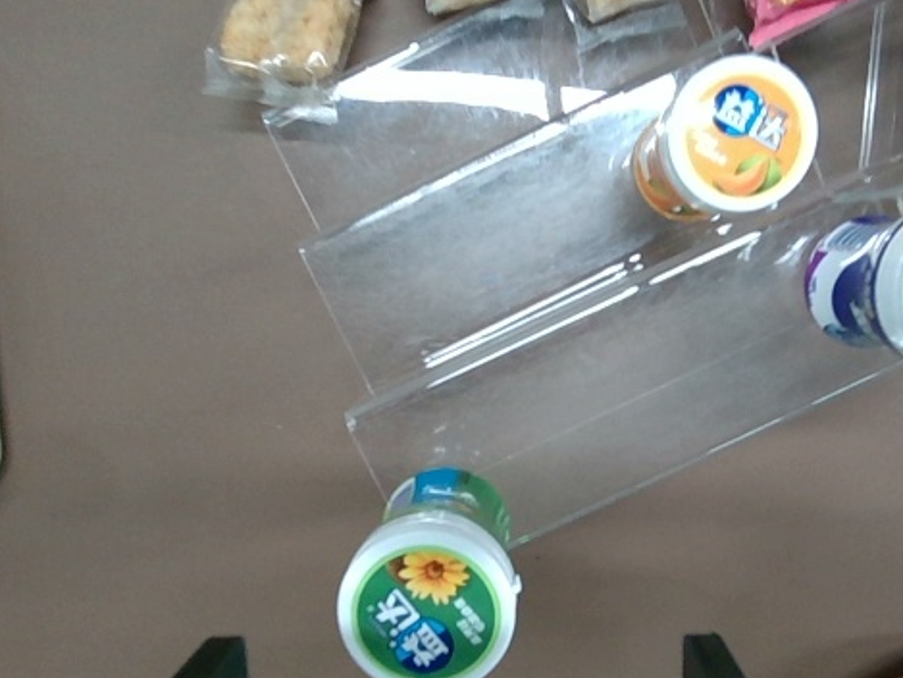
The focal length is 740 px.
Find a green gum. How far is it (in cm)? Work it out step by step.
Position in the image: (426, 599)
Opposite edges: (367, 539), (512, 634)
Apparent size = sqrt((512 - 367)^2 + (634 - 539)^2) = 173 px
Physical size ≈ 5.3 cm
Distance = focal length * physical size / apparent size = 740 * 5.3 / 173 = 22.7 cm
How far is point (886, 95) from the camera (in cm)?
42.4
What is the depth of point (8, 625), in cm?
46.6
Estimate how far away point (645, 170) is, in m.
0.326
